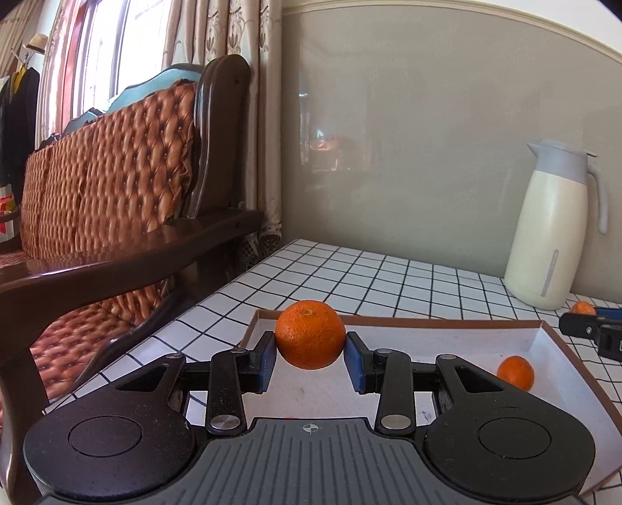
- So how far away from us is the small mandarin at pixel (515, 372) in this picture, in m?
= 0.204
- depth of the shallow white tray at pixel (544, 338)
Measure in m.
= 0.245
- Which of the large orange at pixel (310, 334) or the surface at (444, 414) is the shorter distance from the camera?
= surface at (444, 414)
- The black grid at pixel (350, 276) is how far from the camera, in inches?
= 18.2
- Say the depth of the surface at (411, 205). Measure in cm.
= 54.1
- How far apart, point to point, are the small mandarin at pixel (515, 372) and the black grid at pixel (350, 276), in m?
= 0.297
